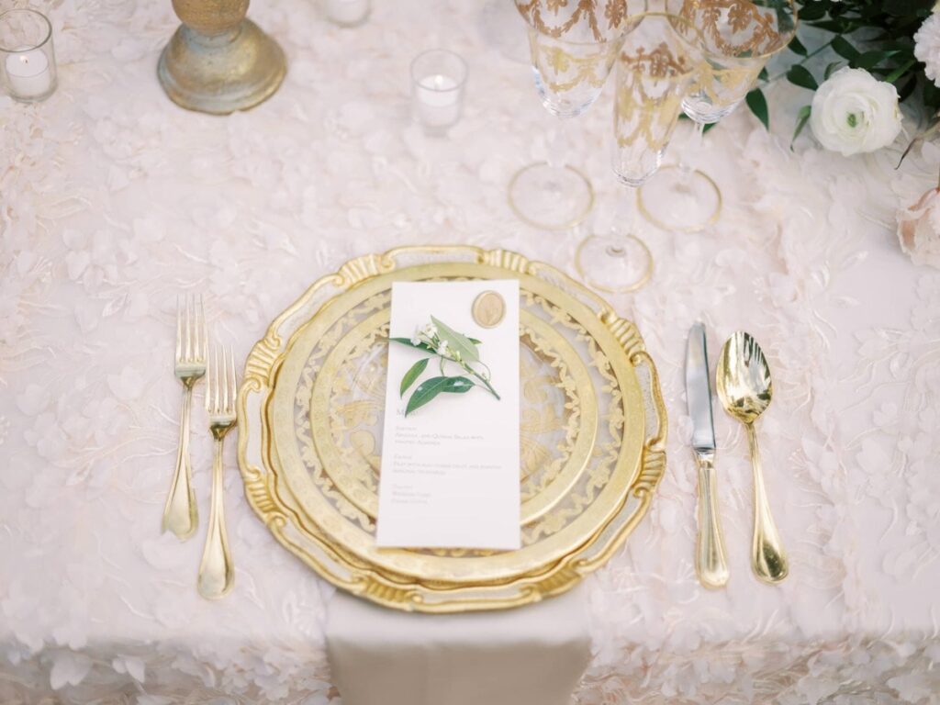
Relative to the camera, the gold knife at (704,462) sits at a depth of 0.957 m.
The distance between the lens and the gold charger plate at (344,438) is 0.950 m.
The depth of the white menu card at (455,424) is 0.961 m.
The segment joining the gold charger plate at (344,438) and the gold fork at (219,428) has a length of 0.092 m.
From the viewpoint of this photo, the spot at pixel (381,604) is 0.881 m away.
